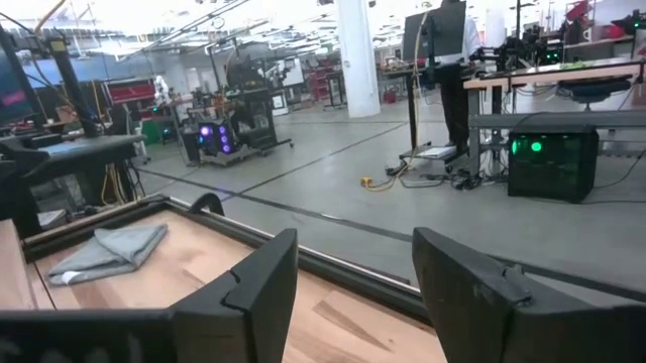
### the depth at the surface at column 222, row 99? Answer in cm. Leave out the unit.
477.6

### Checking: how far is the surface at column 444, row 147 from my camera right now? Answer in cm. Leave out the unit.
339.1

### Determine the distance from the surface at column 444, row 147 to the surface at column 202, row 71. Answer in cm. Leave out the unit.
411.0

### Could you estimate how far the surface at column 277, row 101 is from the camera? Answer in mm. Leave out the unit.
5708

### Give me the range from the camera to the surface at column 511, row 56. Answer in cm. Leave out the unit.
274.2

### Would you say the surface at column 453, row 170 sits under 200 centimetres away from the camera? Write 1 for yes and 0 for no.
0

